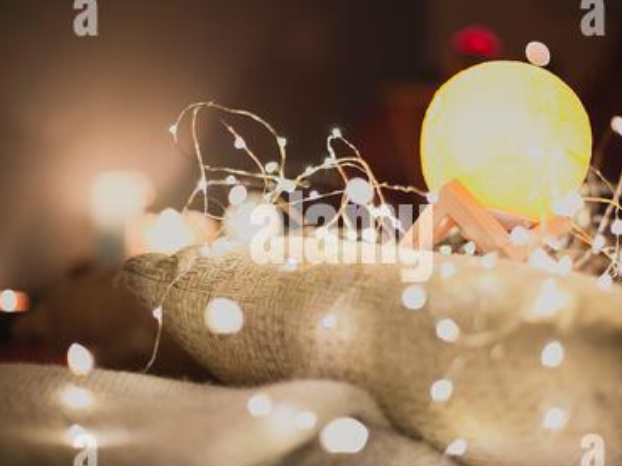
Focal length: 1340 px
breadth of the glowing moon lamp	11.6 centimeters
